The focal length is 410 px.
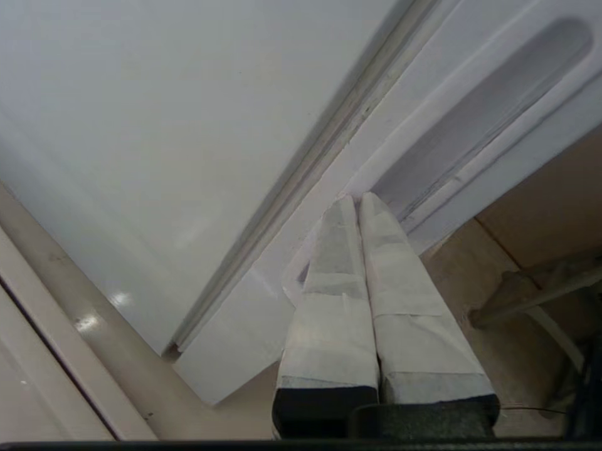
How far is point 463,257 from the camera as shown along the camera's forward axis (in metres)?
1.44

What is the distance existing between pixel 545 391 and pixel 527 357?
0.392 ft

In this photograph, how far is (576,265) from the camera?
3.882 feet

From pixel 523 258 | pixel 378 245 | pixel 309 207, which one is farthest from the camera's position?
pixel 523 258

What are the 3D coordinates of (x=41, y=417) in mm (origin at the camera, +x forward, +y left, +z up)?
(237, 148, -110)

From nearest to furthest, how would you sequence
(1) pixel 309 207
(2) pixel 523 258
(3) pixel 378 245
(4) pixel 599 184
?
(3) pixel 378 245 < (1) pixel 309 207 < (4) pixel 599 184 < (2) pixel 523 258

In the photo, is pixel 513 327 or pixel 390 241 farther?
pixel 513 327

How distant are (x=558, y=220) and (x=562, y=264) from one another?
0.14 metres

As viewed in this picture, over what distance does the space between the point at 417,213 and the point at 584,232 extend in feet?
4.62

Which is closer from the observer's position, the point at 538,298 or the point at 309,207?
the point at 309,207

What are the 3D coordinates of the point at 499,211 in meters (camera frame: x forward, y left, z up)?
(1.408, -0.707, 0.051)

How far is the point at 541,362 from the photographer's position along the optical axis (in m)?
1.38

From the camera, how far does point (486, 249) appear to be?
4.938ft

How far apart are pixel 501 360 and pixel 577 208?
54.6 centimetres

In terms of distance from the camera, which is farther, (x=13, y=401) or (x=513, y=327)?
(x=513, y=327)

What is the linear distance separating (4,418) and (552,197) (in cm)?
144.3

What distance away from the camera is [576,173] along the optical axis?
1.20 m

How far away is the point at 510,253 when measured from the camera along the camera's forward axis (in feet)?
4.76

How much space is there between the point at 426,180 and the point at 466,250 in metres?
1.45

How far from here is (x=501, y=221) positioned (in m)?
1.42

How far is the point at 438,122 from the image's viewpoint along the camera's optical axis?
0.12 metres

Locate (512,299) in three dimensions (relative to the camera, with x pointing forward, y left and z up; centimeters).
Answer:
(129.0, -69.2, -24.3)

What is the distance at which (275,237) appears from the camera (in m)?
0.18
